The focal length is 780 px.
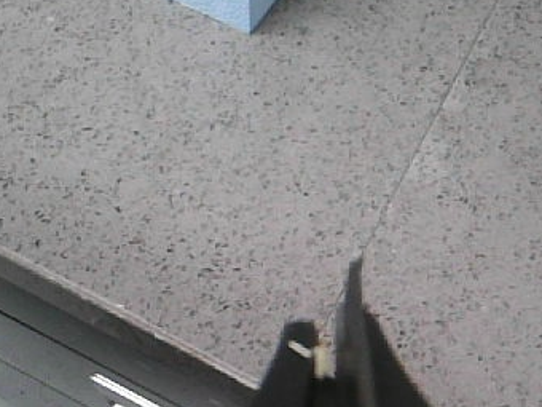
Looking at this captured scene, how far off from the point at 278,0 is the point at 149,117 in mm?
96

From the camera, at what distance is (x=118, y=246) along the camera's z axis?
0.33 meters

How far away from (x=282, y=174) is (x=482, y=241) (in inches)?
3.63

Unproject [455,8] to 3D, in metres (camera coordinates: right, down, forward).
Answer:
(0.096, -0.101, 0.401)

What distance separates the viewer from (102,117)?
0.37 m

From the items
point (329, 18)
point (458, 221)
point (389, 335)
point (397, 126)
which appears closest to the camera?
point (389, 335)

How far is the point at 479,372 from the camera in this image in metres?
0.31

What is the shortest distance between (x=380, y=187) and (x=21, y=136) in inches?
6.40

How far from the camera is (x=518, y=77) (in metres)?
0.38

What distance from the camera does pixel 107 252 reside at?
33.3cm

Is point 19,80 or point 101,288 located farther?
point 19,80

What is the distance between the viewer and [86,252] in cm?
33.3

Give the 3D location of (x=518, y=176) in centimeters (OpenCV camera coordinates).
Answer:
(11.3, -1.2, 35.2)

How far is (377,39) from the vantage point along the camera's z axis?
15.39 inches

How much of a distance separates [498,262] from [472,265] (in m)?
0.01

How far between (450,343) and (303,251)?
71mm

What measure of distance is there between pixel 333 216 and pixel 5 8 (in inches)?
7.77

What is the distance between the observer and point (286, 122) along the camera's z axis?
14.40 inches

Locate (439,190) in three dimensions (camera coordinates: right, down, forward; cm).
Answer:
(7.6, -0.6, 34.9)

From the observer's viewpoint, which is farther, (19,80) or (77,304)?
(19,80)

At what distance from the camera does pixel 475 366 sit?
310 millimetres

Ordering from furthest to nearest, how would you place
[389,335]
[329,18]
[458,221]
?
1. [329,18]
2. [458,221]
3. [389,335]

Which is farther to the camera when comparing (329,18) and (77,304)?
(329,18)
